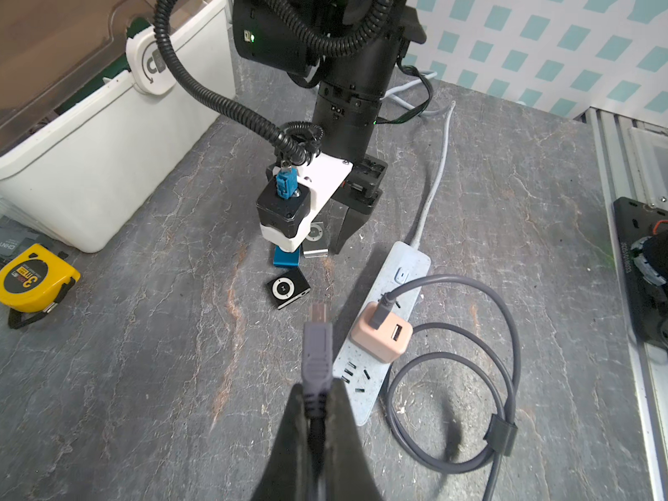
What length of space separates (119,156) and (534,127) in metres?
0.610

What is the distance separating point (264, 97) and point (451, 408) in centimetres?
47.5

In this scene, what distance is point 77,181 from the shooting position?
0.235m

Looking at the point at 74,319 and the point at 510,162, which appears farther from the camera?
the point at 510,162

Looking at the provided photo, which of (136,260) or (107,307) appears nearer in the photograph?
(107,307)

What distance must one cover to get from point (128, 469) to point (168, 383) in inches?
2.42

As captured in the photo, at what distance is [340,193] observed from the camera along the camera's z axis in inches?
10.26

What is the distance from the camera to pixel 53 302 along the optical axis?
25.6 centimetres

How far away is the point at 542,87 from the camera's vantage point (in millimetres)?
535

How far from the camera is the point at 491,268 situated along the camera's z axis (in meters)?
0.351

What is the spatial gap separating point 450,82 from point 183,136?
1.692 ft

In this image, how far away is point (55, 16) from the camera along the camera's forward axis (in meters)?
0.186

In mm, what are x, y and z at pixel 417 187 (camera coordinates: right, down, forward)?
(115, -84, 399)

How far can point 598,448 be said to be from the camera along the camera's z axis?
0.898ft

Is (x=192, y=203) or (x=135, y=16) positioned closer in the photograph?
(x=135, y=16)

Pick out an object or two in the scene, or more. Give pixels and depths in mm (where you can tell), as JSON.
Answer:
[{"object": "yellow tape measure", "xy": [34, 278], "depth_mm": 250}, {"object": "white power strip", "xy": [401, 278]}, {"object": "peach charger", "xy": [383, 338], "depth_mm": 220}, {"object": "grey cable plug", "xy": [316, 347]}]

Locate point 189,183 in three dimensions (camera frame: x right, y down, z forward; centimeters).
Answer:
(-19.2, -8.4, 35.6)

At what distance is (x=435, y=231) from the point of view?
14.46 inches
